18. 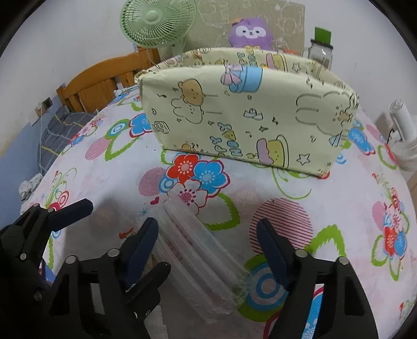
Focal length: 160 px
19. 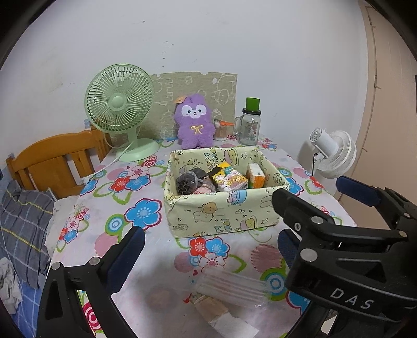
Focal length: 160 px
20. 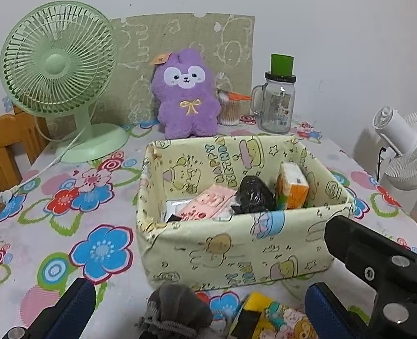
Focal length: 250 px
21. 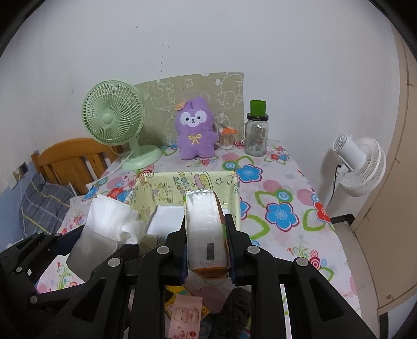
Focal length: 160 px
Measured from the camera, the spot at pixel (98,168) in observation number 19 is 46.2 centimeters away.
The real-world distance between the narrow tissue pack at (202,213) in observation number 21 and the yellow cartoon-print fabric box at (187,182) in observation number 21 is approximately 22.4 centimeters.
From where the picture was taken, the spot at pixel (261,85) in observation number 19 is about 59.5 centimeters away.
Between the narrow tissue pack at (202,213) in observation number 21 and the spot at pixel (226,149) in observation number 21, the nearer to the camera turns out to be the narrow tissue pack at (202,213) in observation number 21.
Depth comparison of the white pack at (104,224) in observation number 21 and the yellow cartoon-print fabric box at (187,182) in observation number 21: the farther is the yellow cartoon-print fabric box.
